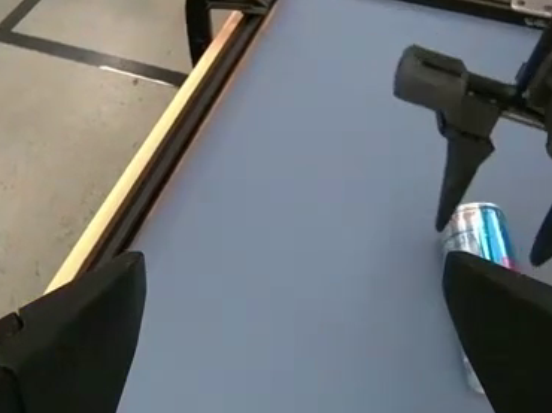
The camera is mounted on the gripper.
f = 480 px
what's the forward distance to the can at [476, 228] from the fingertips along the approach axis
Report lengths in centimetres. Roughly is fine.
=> About 25 cm.
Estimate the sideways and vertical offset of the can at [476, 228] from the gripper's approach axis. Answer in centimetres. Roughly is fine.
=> The gripper should go 16 cm to the right and 10 cm down.
